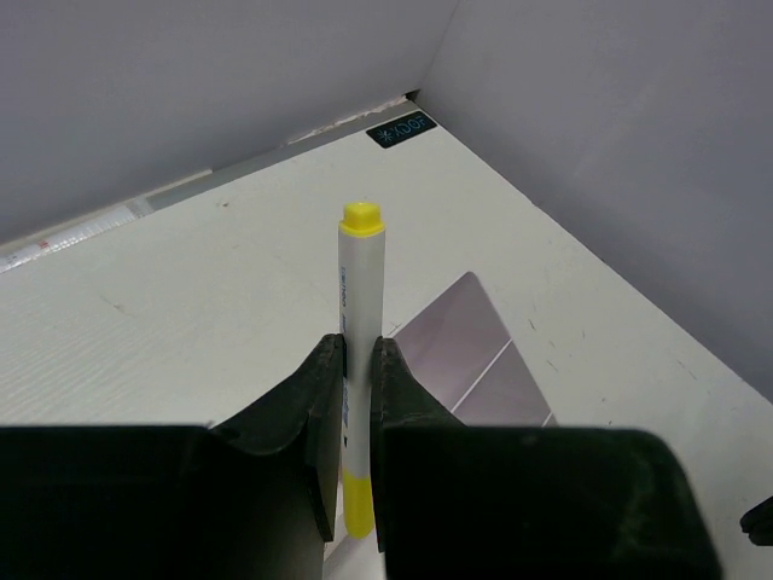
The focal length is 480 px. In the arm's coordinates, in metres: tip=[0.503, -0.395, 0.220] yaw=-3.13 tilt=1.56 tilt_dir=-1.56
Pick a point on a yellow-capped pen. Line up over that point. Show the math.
Yellow-capped pen: pixel (360, 228)
Where the gripper would land: (360, 347)
Error right in the picture ≈ -0.013 m
Error up in the picture ≈ 0.012 m
Picture right, in the arm's axes = (cos(yaw), sin(yaw)) = (cos(-3.13), sin(-3.13)) = (-1.000, -0.012)
Picture up, in the arm's axes = (-sin(yaw), cos(yaw)) = (0.012, -1.000)
Move = error right · picture right + error up · picture up = -0.013 · (-1.000, -0.012) + 0.012 · (0.012, -1.000) = (0.013, -0.012) m
Target = tip + move = (0.503, -0.395) + (0.013, -0.012) = (0.516, -0.407) m
Length of the move = √(0.013² + (-0.012)²) = 0.018 m
Lined up to begin with (within 0.02 m)? 0.018 < 0.02, so yes
